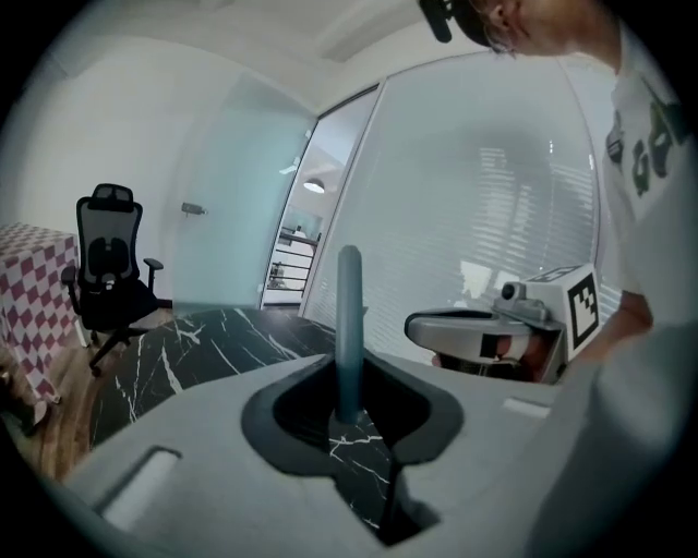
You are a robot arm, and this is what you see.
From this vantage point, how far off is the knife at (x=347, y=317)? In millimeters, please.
About 101 mm.
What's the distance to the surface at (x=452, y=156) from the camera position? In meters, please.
It's about 0.498 m away.
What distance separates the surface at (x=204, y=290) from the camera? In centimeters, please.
131.6 cm from the camera.
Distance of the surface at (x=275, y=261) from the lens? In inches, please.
Estimated at 82.0 in.
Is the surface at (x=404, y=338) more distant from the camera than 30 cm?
Yes
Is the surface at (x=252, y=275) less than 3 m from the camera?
Yes
